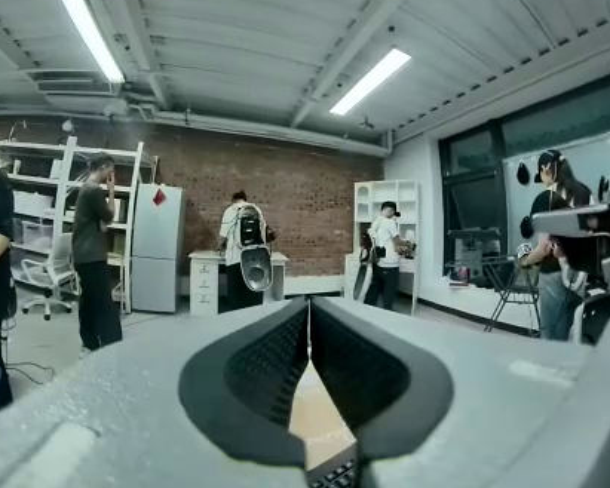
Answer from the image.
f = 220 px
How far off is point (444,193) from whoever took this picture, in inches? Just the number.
119.3

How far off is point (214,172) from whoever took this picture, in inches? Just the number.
119.1

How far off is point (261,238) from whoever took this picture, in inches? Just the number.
91.3

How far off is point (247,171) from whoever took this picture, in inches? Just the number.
125.3

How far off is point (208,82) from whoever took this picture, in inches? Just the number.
85.7

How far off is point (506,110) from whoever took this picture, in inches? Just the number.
74.1

